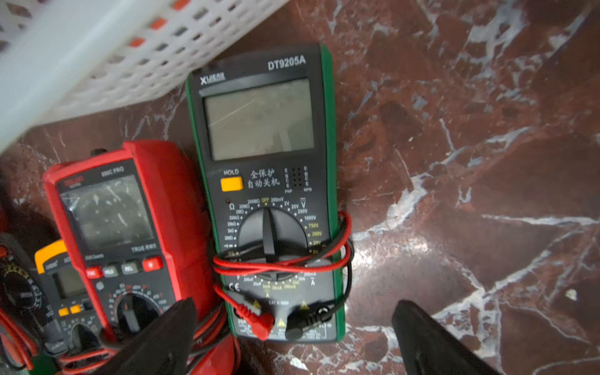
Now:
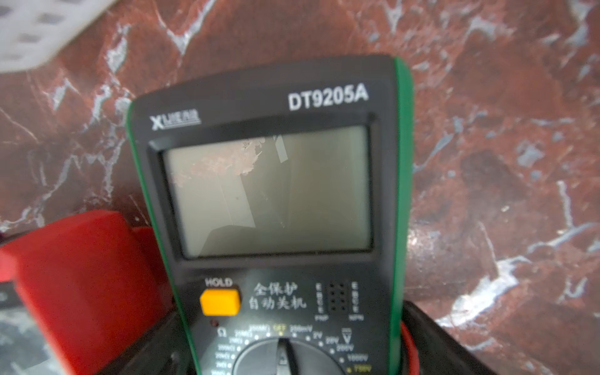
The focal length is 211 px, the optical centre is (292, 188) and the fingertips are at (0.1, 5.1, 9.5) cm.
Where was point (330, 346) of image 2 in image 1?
[294, 210]
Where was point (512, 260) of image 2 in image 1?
[421, 176]
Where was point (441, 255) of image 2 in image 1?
[374, 174]
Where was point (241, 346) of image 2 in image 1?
[243, 215]
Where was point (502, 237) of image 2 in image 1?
[411, 160]
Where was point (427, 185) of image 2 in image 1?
[360, 125]
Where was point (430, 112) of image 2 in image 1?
[358, 79]
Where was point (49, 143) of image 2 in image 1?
[133, 108]
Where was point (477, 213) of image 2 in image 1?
[393, 143]
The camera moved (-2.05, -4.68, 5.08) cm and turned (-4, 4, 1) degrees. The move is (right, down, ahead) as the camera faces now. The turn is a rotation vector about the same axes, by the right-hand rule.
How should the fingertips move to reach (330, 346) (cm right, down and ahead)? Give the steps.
Match in image 1: (294, 210)
Lens distortion: small
Without the rotation = (294, 210) rotated by (4, -4, -1) degrees = (280, 195)
Shift in y = 195 - 346 = -151 px
Pixels from centre = 195 - 188 = 7 px
Depth = (focal length * move down - pixels from centre * move ahead) / shift = (211 * (-4.68) - 7 * 5.08) / (-151) = (-987.48 - 35.56) / (-151) = -1023.04 / (-151) = 6.8 cm
Right of the camera ~ 1.2 cm
Down from the camera ~ 4.7 cm
Offset = (right, down, depth) - fingertips = (1.2, 4.7, 6.8) - (0.1, 5.1, 9.5) = (1.1, -0.4, -2.7) cm
If I closed now, would that point be between the fingertips? maybe
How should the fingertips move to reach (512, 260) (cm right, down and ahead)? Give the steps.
Match in image 1: (421, 176)
Lens distortion: small
Without the rotation = (421, 176) rotated by (4, -4, -1) degrees = (402, 160)
Shift in x = 402 - 512 = -110 px
Pixels from centre = 402 - 292 = 110 px
Depth = (focal length * move right - pixels from centre * move ahead) / shift = (211 * (-2.05) - 110 * 5.08) / (-110) = (-432.55 - 558.8) / (-110) = -991.35 / (-110) = 9.0 cm
Right of the camera ~ 9.4 cm
Down from the camera ~ 2.9 cm
Offset = (right, down, depth) - fingertips = (9.4, 2.9, 9.0) - (0.1, 5.1, 9.5) = (9.3, -2.2, -0.5) cm
If I closed now, would that point be between the fingertips? no
